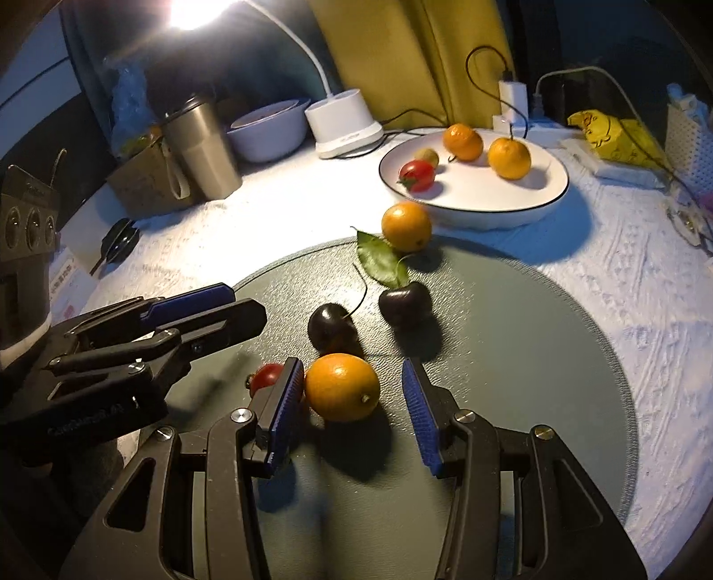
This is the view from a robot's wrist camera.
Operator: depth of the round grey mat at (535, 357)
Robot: roughly 11.8 cm
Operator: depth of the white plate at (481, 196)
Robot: roughly 20.9 cm
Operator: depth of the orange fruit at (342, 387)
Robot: roughly 10.2 cm
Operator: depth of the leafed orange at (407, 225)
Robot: roughly 17.1 cm
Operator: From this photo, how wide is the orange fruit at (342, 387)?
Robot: roughly 3.1 cm
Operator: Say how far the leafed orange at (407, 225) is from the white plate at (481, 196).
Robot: roughly 9.4 cm
